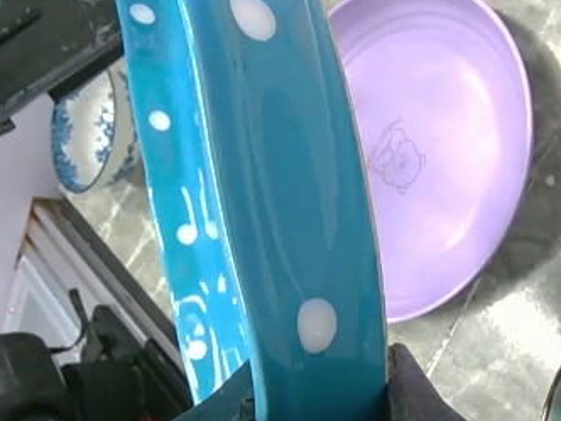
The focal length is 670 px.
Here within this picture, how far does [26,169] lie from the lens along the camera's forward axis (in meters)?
0.772

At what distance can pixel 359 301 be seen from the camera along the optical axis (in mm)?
106

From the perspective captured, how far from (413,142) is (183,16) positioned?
31.3cm

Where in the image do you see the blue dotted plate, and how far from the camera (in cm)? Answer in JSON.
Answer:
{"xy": [228, 125], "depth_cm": 9.6}

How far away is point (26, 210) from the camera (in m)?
0.797

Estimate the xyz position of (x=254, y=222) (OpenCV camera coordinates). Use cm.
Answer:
(-0.4, 0.2, 9.7)

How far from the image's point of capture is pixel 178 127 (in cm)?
23.1

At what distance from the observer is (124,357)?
61.0 centimetres

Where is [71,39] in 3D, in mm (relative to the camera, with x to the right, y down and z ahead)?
(-80, -66, 276)

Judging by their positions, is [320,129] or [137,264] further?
[137,264]

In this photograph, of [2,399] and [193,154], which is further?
[2,399]

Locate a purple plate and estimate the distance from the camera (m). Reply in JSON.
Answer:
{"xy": [438, 125], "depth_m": 0.385}

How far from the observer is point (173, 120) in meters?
0.232

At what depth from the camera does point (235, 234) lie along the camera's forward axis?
0.096 meters

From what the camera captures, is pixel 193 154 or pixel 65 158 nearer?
pixel 193 154

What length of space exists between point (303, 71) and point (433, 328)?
300mm

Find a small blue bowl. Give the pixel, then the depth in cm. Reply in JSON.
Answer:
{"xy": [78, 144], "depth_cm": 63.8}

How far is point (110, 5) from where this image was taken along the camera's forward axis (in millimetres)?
273

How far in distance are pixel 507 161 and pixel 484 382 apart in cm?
12.1
